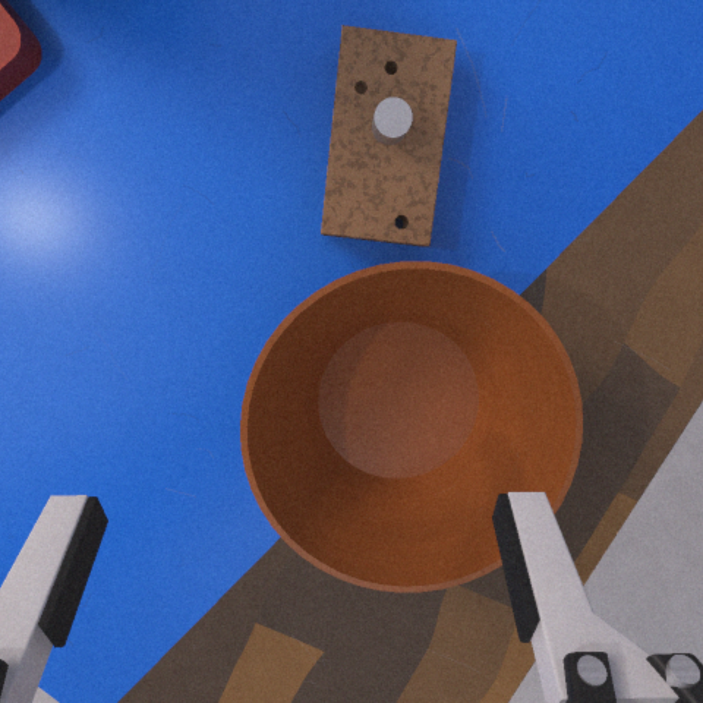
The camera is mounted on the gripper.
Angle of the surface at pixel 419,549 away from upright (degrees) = 26
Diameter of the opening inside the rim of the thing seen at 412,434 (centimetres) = 13.4
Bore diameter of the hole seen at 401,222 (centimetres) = 0.6
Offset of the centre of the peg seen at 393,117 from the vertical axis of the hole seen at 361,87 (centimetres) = 2.0
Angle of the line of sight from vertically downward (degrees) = 10
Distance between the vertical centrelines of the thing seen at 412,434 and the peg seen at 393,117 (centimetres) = 12.7
